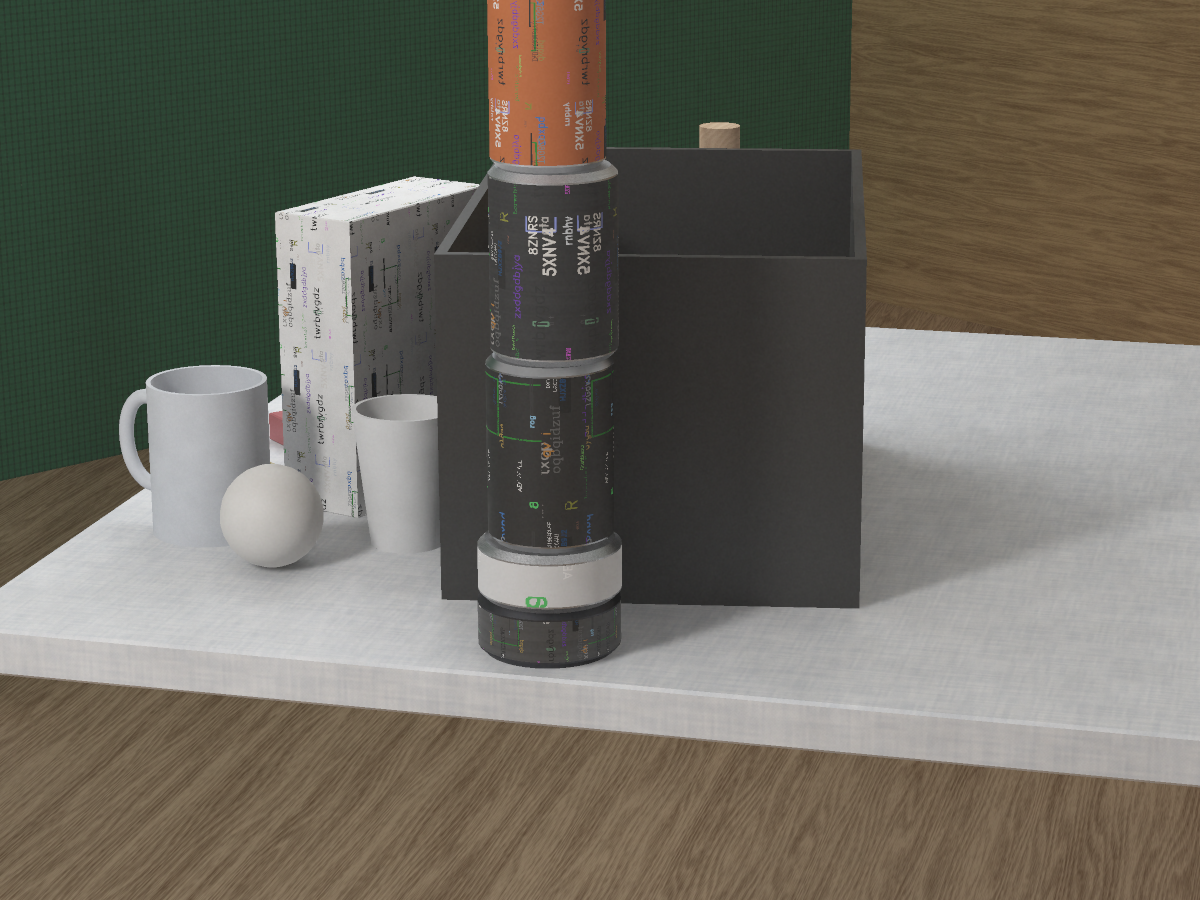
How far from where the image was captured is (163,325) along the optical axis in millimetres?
4966

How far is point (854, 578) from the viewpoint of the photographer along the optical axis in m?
1.74

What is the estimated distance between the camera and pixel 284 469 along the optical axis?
1.81 meters

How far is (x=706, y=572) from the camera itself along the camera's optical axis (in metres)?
1.75

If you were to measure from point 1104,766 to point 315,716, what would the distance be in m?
2.29

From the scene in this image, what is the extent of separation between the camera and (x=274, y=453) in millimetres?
2086

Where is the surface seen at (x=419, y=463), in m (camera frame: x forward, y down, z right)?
(1.833, 0.009, -0.117)

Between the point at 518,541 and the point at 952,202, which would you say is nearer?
the point at 518,541

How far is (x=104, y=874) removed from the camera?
3268 millimetres

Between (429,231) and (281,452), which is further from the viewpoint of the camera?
(281,452)

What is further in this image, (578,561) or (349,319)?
(349,319)

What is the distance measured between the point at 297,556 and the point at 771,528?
1.017ft

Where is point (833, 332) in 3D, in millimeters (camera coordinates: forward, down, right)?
(1699, -71, 140)

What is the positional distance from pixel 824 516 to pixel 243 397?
398 mm

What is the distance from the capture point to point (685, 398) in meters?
1.72

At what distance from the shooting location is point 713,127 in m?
2.08

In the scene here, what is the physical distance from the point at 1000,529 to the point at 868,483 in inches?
5.30
